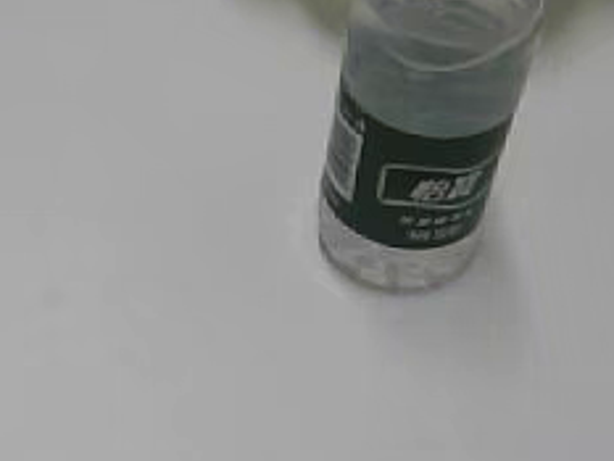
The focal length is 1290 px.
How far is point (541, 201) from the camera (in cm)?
48.9
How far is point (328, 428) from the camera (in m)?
0.41
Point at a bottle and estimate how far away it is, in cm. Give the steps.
Location: (446, 14)
Endpoints: (351, 13), (531, 56)
Size in the image = sqrt((531 - 351)**2 + (56 - 13)**2) = 185 px
Actual size ~ 5.5 cm
Distance = focal length * actual size / size in the image = 1290 * 5.5 / 185 = 38.4 cm
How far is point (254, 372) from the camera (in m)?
0.43
